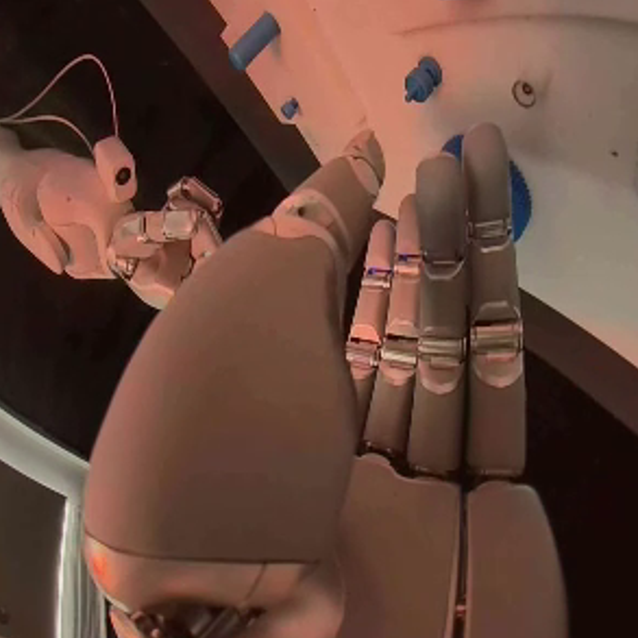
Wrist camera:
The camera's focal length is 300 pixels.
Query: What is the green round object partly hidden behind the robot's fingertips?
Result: The round object behind the fingertips is blue, not green, and it looks like a disc or gear with a ridged edge.
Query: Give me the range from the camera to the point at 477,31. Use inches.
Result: 3.3 inches.
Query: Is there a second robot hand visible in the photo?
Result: Yes, on the left.
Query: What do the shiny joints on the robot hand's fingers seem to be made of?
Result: The shiny finger joints seem to be made of metal.
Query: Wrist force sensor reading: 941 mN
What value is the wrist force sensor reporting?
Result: The wrist force sensor is reporting 941 mN.
